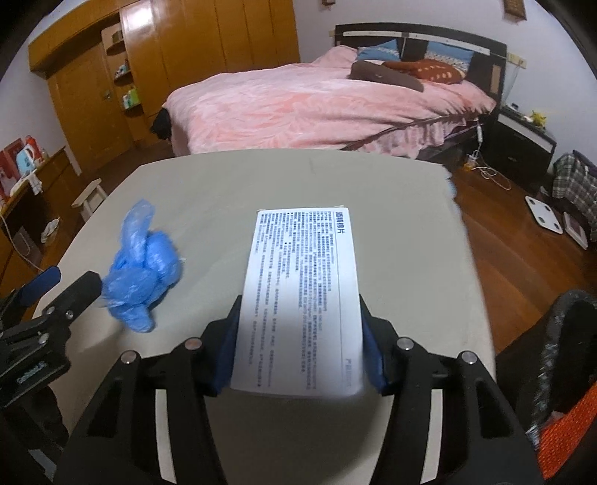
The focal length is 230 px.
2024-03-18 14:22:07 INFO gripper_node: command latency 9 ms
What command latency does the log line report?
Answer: The log line reports a command latency of 9 ms.
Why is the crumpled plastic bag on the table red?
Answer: It's blue, not red.
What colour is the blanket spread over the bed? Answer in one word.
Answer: Pink
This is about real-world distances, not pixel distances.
What distance separates point (192, 171) from point (248, 241)? Round it.
Answer: 20 centimetres.
Not the pixel distance, the real one: how far is point (399, 283) from point (446, 133)? Round it.
Answer: 109 centimetres.
how far away is the white printed box at (302, 299) from point (197, 122)
Round it.
Answer: 56 centimetres.
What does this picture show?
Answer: A black gripper is around a white box covered in printed text, above a pale table with a crumpled plastic bag on it, in a bedroom with a bed at the back.
